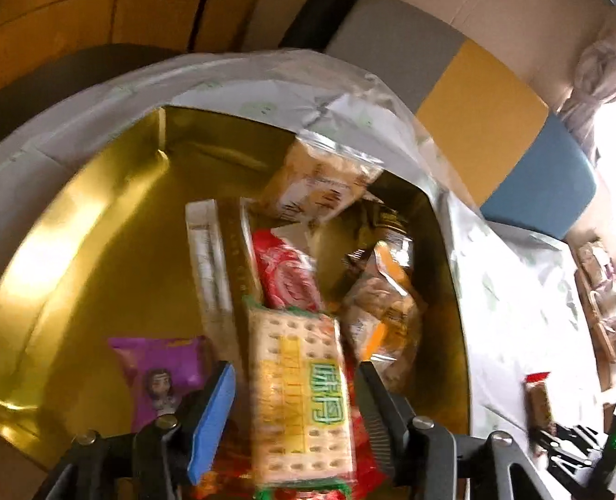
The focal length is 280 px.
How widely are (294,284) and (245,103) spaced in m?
0.301

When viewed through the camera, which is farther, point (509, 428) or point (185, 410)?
point (509, 428)

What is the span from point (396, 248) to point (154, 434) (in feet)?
0.654

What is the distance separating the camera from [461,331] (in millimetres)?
169

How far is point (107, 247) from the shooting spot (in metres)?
0.168

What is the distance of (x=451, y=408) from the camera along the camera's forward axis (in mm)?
146

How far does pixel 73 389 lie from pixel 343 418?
6.03 inches

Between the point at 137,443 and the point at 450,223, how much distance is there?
40.1 centimetres

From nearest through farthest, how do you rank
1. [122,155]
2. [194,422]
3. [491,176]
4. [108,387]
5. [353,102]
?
[194,422] → [108,387] → [122,155] → [353,102] → [491,176]

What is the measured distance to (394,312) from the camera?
0.173 metres

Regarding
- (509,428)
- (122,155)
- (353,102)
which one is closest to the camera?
(122,155)

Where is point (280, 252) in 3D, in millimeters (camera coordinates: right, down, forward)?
(-18, 2, 186)

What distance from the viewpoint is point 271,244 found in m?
0.189

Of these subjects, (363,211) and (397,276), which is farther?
(363,211)

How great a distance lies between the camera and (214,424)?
0.074 metres

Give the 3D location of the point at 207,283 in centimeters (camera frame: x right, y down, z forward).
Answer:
(-6.0, 1.9, 16.1)

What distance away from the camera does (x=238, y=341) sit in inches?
5.56

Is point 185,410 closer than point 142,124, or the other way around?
point 185,410

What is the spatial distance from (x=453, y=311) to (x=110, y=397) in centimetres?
23.1

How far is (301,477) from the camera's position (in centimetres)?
9.2

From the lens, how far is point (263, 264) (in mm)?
177

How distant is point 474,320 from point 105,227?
1.196 ft

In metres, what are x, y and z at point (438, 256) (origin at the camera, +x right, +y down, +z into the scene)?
(0.110, 0.003, 0.221)
